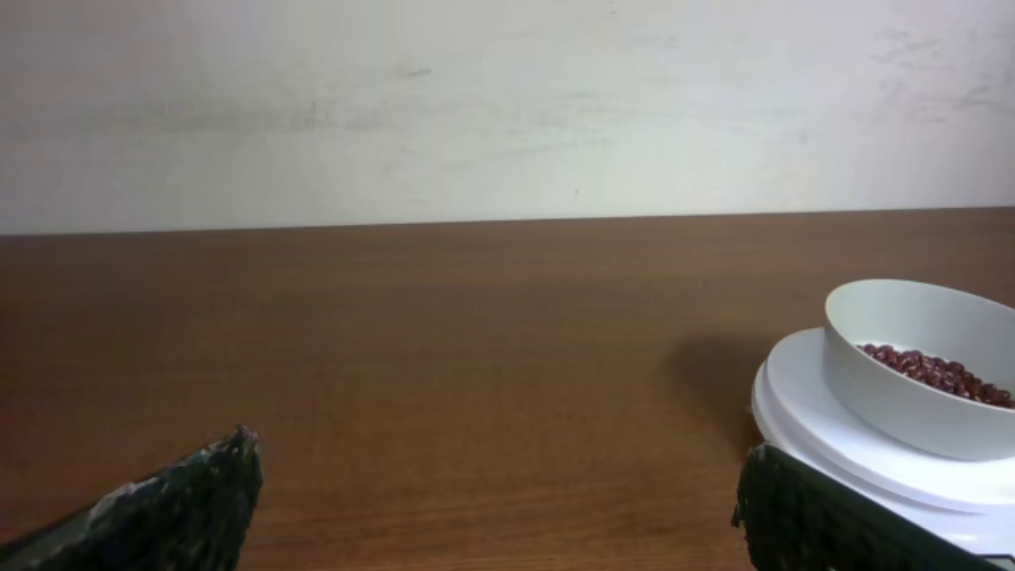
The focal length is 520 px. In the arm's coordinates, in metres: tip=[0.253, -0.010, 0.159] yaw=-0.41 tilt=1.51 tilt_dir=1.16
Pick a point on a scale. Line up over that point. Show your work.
Scale: pixel (949, 494)
Going straight down, the gripper lands: below the image
Gap right in the image ~ 0.215 m
Gap up in the image ~ 0.101 m
Image right, in the arm's axes = (cos(yaw), sin(yaw)) = (cos(-0.41), sin(-0.41)) = (0.917, -0.399)
Image up, in the arm's axes = (-sin(yaw), cos(yaw)) = (0.399, 0.917)
Move = gap right * image right + gap up * image up = 0.215 * (0.917, -0.399) + 0.101 * (0.399, 0.917) = (0.237, 0.007) m
Goal = tip + move = (0.253, -0.010) + (0.237, 0.007) = (0.490, -0.003) m
Length of the move = sqrt(0.237**2 + 0.007**2) = 0.237 m
Already lined up (within 0.02 m)? 0.237 >= 0.02, so no
